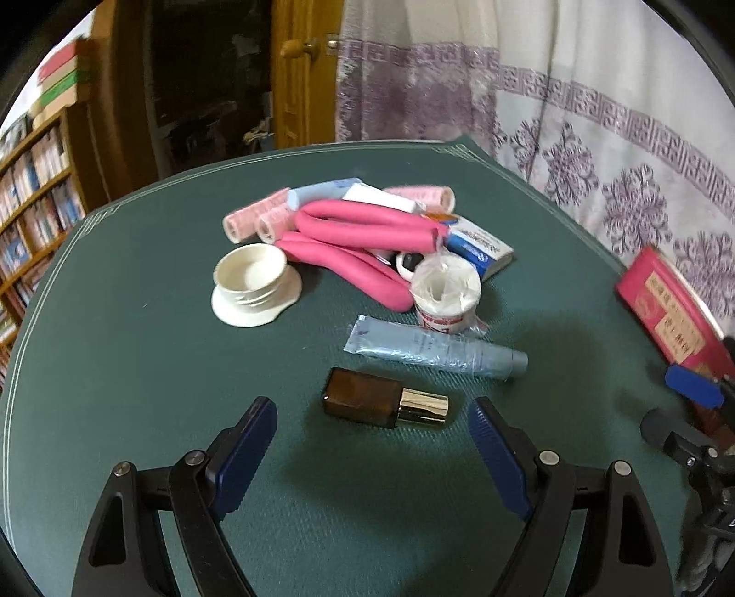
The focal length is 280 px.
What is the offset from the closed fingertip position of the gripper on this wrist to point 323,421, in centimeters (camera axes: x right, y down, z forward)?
(-2.4, 1.5, 0.4)

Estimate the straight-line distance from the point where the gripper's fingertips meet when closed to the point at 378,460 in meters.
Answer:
0.031

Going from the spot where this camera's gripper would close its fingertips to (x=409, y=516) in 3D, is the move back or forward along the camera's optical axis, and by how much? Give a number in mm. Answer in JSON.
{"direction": "back", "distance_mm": 25}

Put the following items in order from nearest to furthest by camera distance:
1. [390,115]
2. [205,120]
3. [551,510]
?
1. [551,510]
2. [390,115]
3. [205,120]

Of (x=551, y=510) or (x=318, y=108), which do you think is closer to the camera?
(x=551, y=510)

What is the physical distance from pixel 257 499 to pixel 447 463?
0.306 ft

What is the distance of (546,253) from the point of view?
254 mm

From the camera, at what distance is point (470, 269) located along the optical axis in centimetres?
14.6

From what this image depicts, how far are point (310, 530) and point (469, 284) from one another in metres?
0.144

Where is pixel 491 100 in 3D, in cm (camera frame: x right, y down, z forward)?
(21.6, -40.2, 35.9)

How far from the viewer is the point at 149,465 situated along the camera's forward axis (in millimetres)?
103

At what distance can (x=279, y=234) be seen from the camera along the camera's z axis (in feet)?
0.685

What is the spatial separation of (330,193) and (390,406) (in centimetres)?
17.3

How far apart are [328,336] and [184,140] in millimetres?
3089

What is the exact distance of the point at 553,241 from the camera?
27.5 centimetres

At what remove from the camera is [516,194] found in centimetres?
35.1

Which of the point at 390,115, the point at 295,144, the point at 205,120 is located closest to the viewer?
the point at 390,115

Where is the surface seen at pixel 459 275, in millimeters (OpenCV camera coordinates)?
(47, -25, 145)

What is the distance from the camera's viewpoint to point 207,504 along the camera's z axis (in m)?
0.052

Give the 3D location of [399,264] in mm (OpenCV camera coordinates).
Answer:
(17, -37, 174)

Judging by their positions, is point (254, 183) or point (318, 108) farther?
point (318, 108)

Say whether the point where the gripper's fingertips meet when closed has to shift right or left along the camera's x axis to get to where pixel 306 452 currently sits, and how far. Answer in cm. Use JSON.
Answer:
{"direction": "left", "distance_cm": 3.1}

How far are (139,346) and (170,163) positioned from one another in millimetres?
2969

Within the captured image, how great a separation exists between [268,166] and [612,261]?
1.618 feet

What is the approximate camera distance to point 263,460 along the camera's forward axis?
0.118 m

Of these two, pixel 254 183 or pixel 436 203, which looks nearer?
pixel 436 203

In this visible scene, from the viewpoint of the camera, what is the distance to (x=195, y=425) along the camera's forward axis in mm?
124
